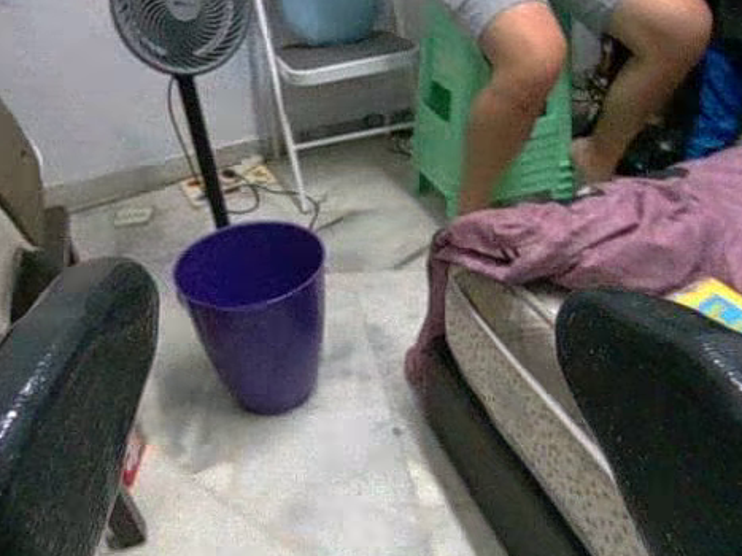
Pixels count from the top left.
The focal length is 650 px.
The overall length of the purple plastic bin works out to 0.33 metres.
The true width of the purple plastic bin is 0.21 metres.
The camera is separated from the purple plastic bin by 0.97 metres.
